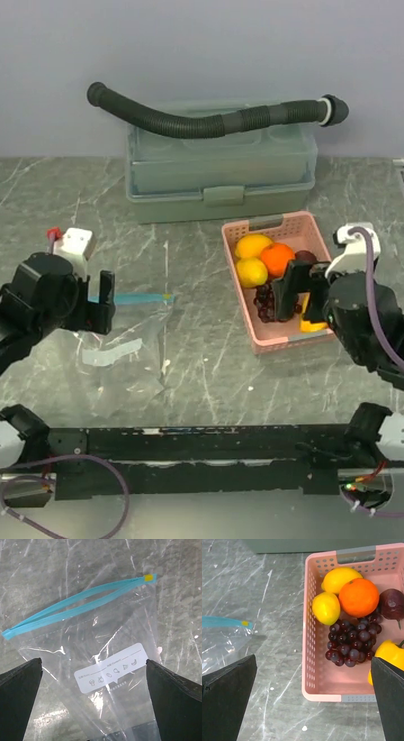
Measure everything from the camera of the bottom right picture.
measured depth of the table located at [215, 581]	54.9cm.
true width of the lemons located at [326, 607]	5.2cm.
